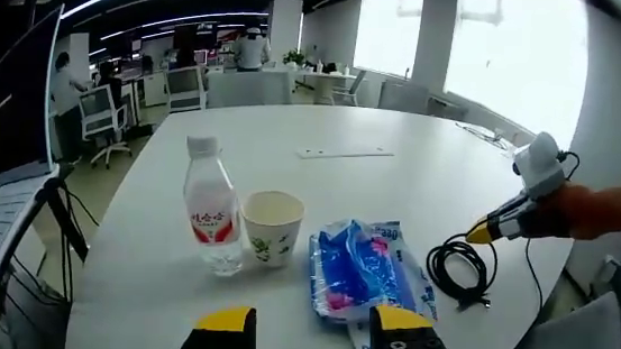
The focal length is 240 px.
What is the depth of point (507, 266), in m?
0.322
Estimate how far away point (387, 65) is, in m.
3.267
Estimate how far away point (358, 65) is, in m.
3.939
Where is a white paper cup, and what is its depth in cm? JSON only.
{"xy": [273, 213], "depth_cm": 29.5}
